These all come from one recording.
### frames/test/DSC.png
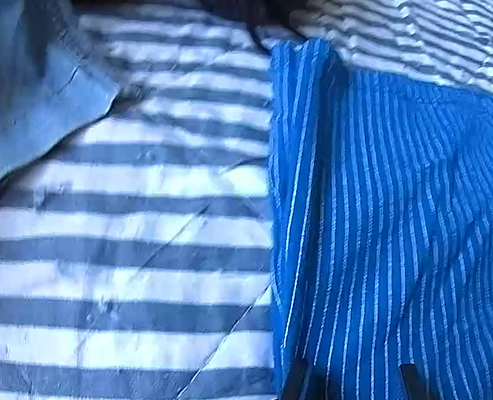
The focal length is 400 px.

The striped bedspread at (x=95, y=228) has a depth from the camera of 125 millimeters.
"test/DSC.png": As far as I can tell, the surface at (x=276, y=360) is 112 millimeters from the camera.
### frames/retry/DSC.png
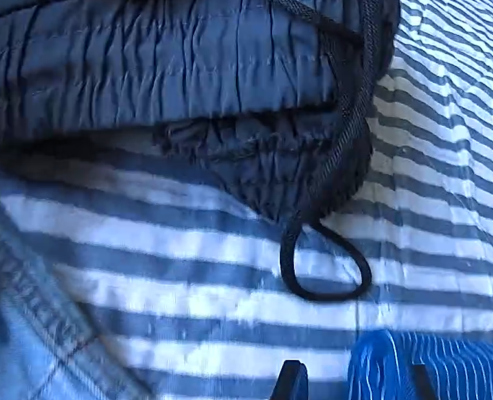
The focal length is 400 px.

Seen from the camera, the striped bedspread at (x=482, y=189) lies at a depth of 202 millimeters.
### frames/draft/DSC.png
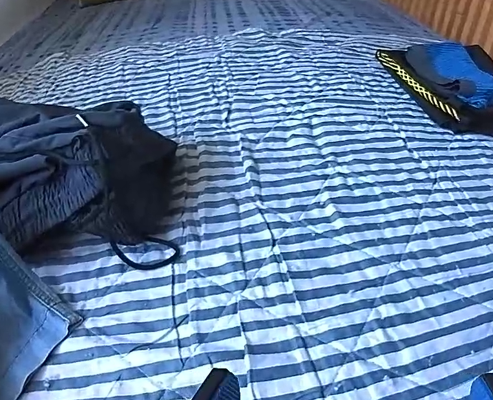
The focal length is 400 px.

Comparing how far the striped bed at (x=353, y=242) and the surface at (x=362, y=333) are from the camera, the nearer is the surface at (x=362, y=333).
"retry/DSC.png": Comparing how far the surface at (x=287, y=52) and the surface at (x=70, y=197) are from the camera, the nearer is the surface at (x=287, y=52).
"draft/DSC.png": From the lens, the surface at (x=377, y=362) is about 250 millimeters away.
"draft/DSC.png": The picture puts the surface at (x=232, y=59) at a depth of 670 millimeters.
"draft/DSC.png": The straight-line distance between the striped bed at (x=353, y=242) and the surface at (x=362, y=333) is 92 millimeters.
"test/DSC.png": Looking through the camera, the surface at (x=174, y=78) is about 169 millimeters away.
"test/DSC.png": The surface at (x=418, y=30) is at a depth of 249 millimeters.
